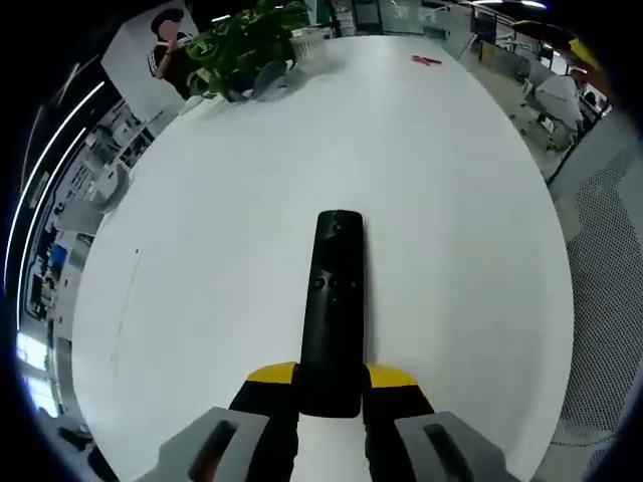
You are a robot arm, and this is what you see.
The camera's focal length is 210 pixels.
- How wide is the black remote where the fingers would close on it?
- It measures about 3.6 centimetres.
